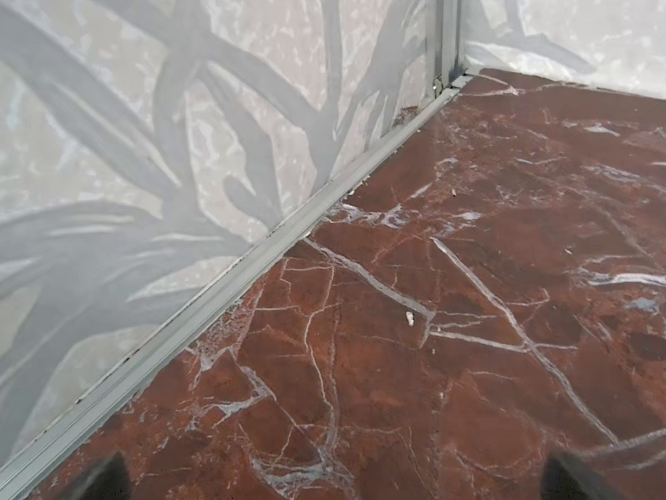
What distance is the surface at (x=217, y=147) from the camera at, in centimeters? Reply in plain English.
Answer:
Seen from the camera, the surface at (x=217, y=147) lies at a depth of 31.4 centimetres.
So how far is the surface at (x=382, y=304) from the surface at (x=572, y=291), in centimeters? Reply in plain English.
Answer:
From the surface at (x=382, y=304) to the surface at (x=572, y=291) it is 10.6 centimetres.
closer to camera: the surface at (x=53, y=481) or the surface at (x=565, y=273)? Reply in plain English.
Answer:
Depth-wise, of the surface at (x=53, y=481) and the surface at (x=565, y=273), the nearer is the surface at (x=53, y=481).
